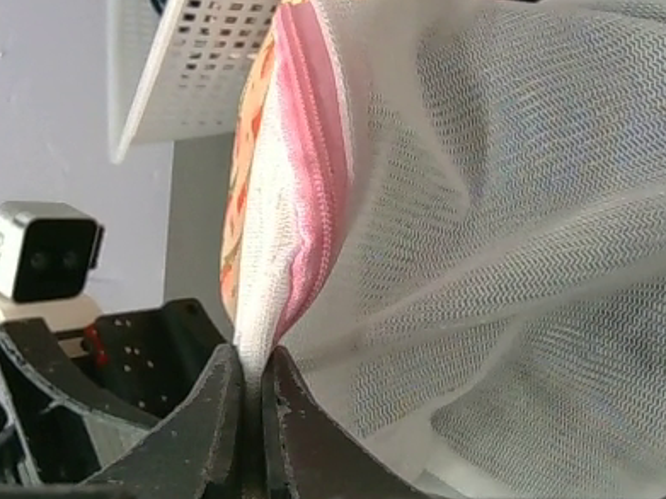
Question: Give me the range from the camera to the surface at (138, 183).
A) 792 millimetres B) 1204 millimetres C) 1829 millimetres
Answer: A

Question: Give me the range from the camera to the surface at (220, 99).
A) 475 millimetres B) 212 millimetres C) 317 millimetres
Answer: A

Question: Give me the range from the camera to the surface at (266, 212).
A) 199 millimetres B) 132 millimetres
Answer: B

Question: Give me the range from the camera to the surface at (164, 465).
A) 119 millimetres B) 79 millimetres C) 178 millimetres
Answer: B

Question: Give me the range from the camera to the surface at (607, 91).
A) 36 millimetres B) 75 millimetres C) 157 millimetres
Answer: C

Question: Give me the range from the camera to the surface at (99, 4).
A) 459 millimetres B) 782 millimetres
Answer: B

